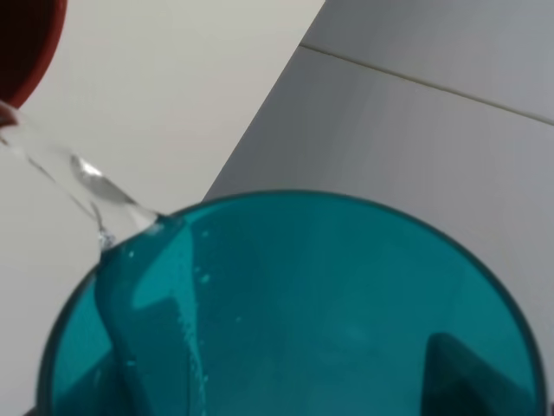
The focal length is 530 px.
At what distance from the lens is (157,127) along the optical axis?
304mm

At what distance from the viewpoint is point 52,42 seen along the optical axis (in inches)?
4.81

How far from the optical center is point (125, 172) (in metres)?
0.30

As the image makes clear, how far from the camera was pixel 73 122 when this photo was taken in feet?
0.84

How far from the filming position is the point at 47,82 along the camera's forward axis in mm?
237

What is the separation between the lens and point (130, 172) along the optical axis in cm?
29.8
